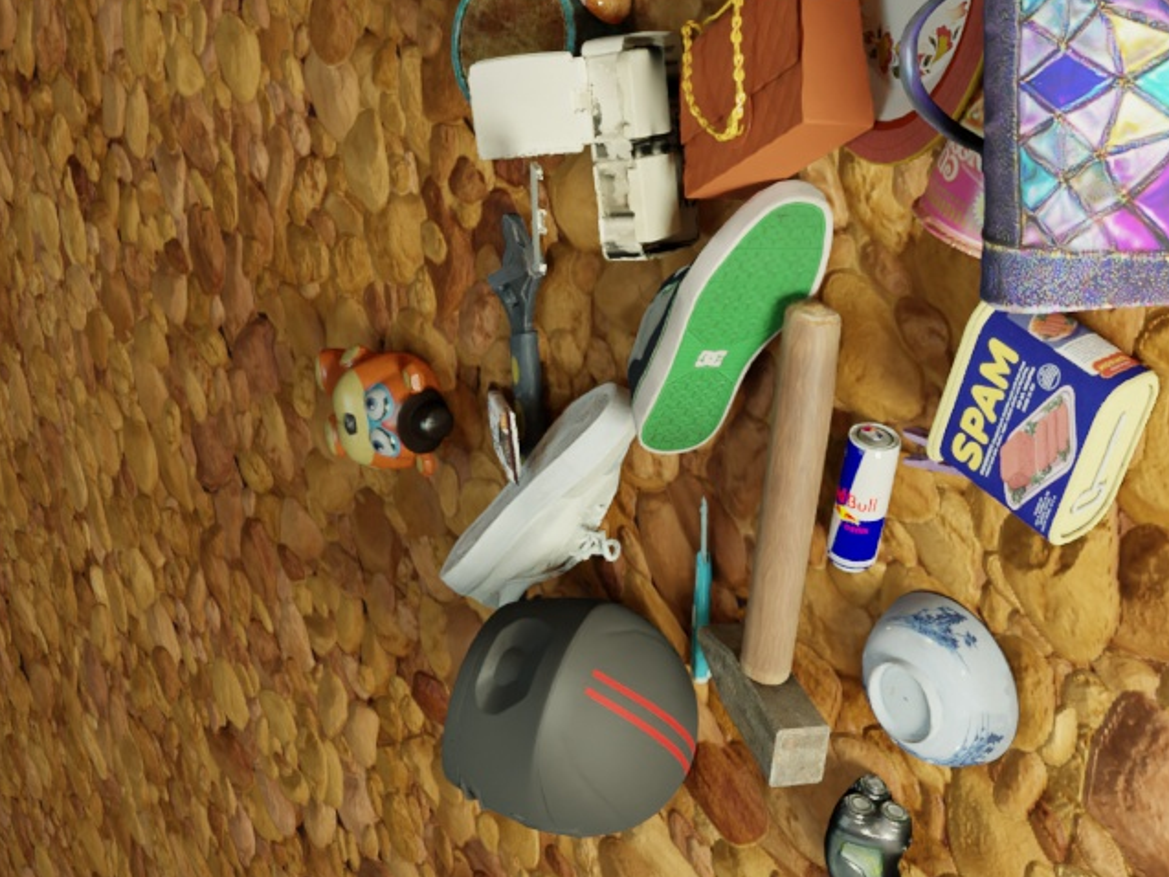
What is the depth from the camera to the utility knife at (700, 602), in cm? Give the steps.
Edge pixels: (705, 500), (699, 683)
Real span parallel to the image plane ≈ 13.3 cm
Span in pixels = sqrt((705 - 699)^2 + (683 - 500)^2) = 183 px
Focal length ≈ 1680 px
Distance = focal length * real span / span in pixels = 1680 * 13.3 / 183 = 122.1 cm
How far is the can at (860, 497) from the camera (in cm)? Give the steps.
Edge pixels: (879, 422), (847, 572)
Real span parallel to the image plane ≈ 9.6 cm
Span in pixels = sqrt((879 - 847)^2 + (572 - 422)^2) = 153 px
Distance = focal length * real span / span in pixels = 1680 * 9.6 / 153 = 105.4 cm
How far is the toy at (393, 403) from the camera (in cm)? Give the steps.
Edge pixels: (328, 418), (454, 417)
Real span parallel to the image plane ≈ 10.8 cm
Span in pixels = sqrt((454 - 328)^2 + (418 - 417)^2) = 126 px
Distance = focal length * real span / span in pixels = 1680 * 10.8 / 126 = 144.0 cm
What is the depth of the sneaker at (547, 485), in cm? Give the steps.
Edge pixels: (627, 390), (462, 595)
Real span parallel to the image plane ≈ 20.0 cm
Span in pixels = sqrt((627 - 462)^2 + (595 - 390)^2) = 263 px
Distance = focal length * real span / span in pixels = 1680 * 20.0 / 263 = 127.8 cm
